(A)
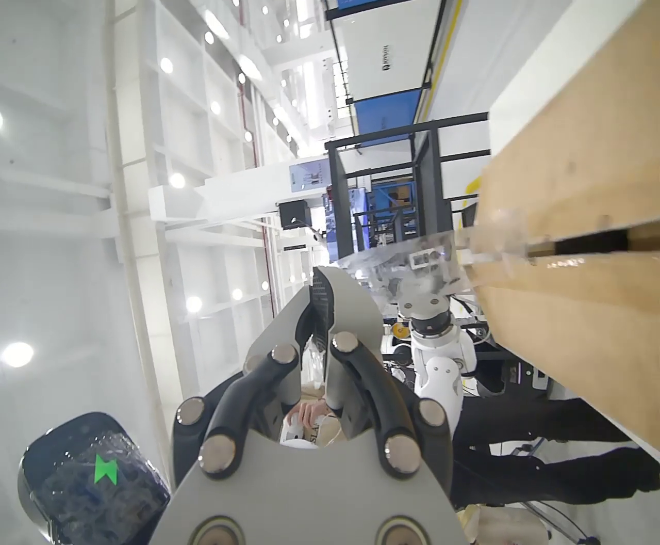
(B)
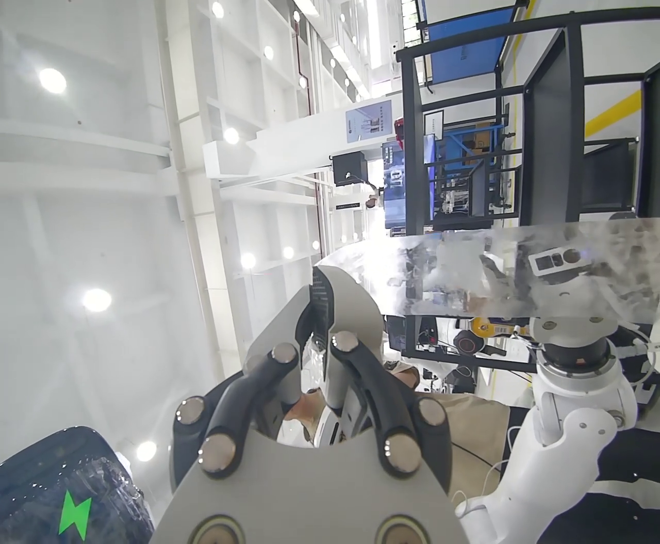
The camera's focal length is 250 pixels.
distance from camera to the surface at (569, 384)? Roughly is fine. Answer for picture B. Approx. 25 cm
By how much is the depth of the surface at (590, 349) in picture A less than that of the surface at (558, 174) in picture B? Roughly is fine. 35 cm
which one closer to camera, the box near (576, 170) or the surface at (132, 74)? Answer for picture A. The box near (576, 170)
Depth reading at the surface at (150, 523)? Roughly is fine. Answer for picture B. Approx. 29 cm
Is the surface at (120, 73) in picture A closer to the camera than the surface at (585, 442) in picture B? No
